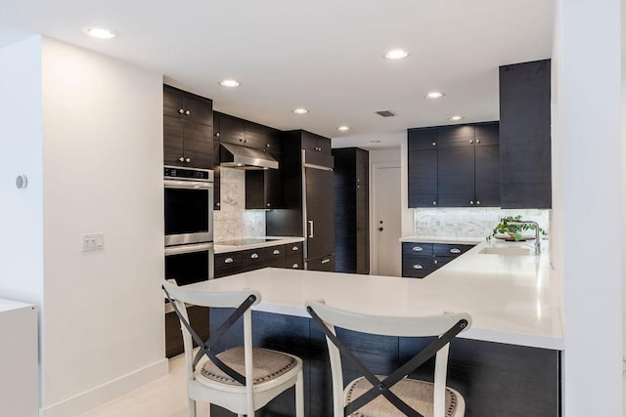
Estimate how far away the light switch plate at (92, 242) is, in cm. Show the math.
Edges: (81, 242), (104, 242)
True span ≈ 14.7 cm
Span in the image = 104 - 81 = 23 px
Focal length ≈ 430 px
Distance = focal length * true span / span in the image = 430 * 14.7 / 23 = 274.8 cm
